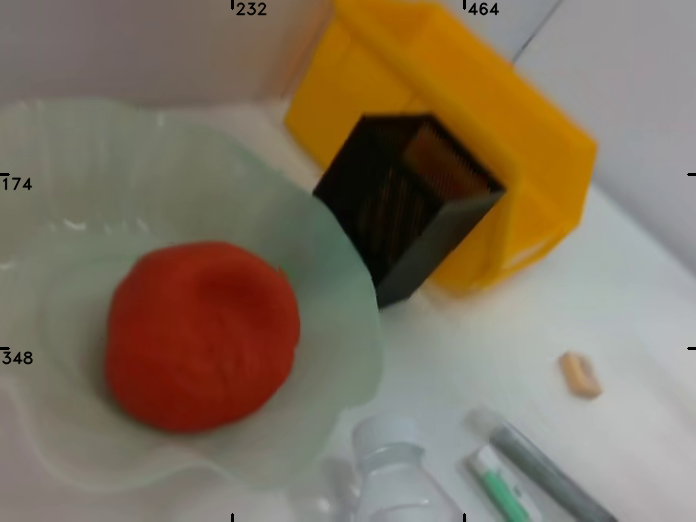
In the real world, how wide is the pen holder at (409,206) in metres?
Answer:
~0.095m
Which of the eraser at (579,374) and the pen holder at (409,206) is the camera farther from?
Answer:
The eraser
